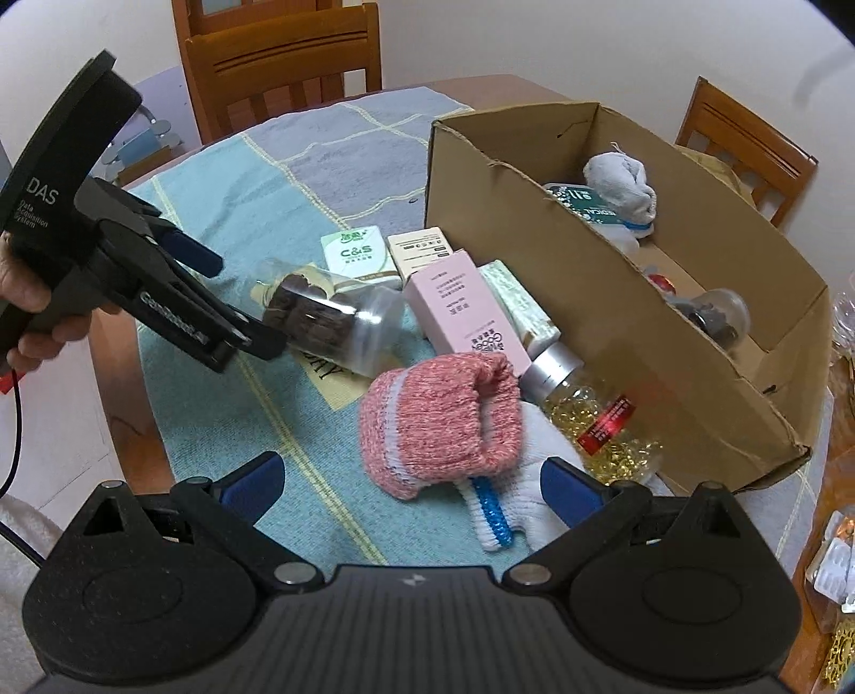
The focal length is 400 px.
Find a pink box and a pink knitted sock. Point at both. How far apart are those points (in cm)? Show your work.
Pink box: pixel (463, 310), depth ≈ 21.5 cm
Pink knitted sock: pixel (438, 422), depth ≈ 15.5 cm
Difference across the image ≈ 5.5 cm
Depth difference = 21.5 - 15.5 = 6.0 cm
Distance = sqrt(difference across the image^2 + depth difference^2) = sqrt(5.5^2 + 6.0^2) = 8.1 cm
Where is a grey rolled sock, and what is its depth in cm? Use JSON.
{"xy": [626, 187], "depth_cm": 29.2}
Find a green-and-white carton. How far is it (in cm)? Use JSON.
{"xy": [361, 254], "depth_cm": 27.3}
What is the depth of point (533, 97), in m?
0.555
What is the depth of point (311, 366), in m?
0.245
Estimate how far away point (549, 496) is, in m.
0.122
